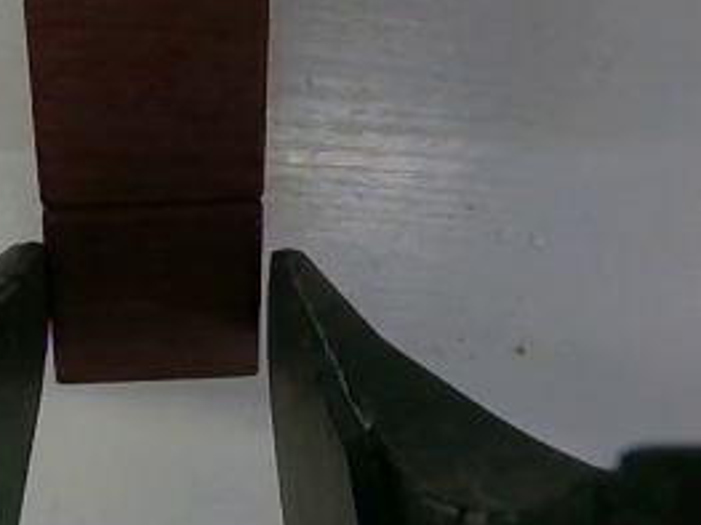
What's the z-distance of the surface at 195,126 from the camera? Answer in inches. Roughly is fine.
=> 5
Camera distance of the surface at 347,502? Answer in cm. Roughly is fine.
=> 7
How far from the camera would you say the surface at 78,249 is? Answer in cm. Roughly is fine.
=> 14
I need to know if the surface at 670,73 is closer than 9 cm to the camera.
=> no
